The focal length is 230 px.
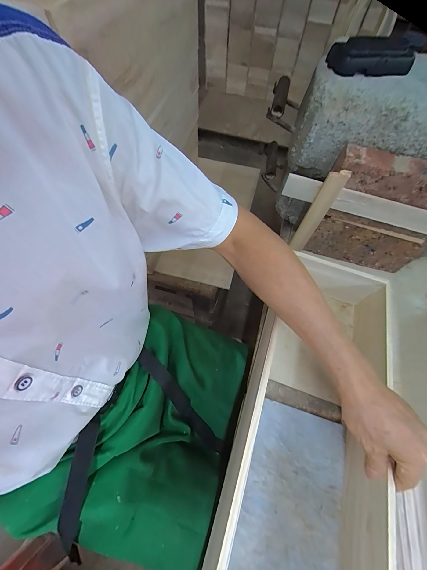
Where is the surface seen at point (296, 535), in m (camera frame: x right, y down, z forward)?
(0.106, 0.319, 0.291)

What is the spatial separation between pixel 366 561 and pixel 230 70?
2742 millimetres

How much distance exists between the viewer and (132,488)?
0.323 meters

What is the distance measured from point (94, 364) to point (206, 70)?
265.1 cm

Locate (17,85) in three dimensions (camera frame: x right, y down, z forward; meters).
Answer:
(-0.116, -0.117, 0.143)

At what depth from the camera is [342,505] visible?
0.306 m

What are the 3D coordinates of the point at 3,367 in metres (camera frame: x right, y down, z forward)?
(-0.147, 0.059, 0.166)

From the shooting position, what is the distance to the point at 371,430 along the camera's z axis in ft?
0.763

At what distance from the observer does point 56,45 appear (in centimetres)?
15.0

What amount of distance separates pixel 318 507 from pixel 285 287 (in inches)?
11.87

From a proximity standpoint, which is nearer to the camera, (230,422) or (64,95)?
(64,95)

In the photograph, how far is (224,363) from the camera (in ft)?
1.555

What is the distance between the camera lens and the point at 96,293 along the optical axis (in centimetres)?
21.6

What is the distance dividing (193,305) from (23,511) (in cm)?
63.6

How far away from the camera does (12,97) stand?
14.3 cm

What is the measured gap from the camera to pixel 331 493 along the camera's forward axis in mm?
313

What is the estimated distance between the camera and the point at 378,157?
12.60 inches

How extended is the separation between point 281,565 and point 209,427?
8.50 inches

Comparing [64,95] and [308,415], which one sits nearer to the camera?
[64,95]

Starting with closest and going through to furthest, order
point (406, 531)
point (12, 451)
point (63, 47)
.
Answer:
1. point (63, 47)
2. point (12, 451)
3. point (406, 531)

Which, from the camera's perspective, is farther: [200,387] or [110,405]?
[200,387]

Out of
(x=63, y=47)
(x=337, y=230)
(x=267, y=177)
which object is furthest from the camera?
(x=267, y=177)

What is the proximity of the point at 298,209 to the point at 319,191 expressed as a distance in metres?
0.123
